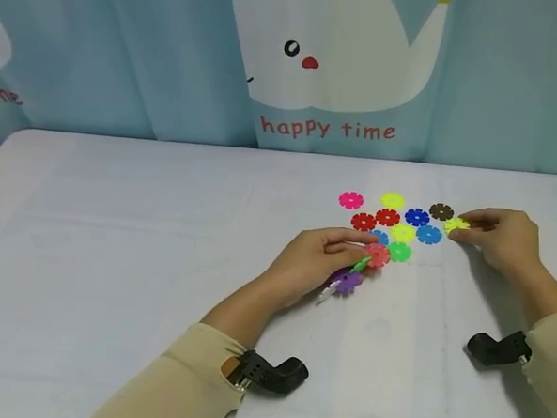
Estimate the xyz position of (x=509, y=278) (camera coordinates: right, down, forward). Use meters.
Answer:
(0.237, 0.078, 0.425)

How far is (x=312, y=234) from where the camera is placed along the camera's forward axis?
1.552 feet

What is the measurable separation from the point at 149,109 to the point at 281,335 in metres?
0.393

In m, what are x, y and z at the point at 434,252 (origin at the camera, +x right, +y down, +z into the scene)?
(0.189, 0.058, 0.520)

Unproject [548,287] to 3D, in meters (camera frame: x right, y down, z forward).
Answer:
(0.262, 0.084, 0.393)

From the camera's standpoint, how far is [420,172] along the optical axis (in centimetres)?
63.7

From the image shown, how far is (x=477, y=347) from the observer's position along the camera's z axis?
40.8 cm

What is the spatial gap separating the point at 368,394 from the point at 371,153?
38.7 cm

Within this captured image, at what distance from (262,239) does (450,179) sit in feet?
0.974

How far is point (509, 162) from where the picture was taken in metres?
0.629

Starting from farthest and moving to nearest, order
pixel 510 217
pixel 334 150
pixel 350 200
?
pixel 334 150 → pixel 350 200 → pixel 510 217

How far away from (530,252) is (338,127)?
313 mm

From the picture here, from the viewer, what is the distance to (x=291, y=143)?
66.3cm

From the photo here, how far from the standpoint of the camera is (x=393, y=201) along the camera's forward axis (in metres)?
0.588

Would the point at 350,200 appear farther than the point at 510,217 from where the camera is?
Yes

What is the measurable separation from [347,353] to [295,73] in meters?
0.366

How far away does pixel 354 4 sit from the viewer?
488 millimetres

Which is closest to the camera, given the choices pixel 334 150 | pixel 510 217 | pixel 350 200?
pixel 510 217

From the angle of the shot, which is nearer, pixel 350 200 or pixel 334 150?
pixel 350 200

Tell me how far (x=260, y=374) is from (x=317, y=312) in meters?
0.113

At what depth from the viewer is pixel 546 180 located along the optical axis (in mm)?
640

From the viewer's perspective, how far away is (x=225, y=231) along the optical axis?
1.790 ft
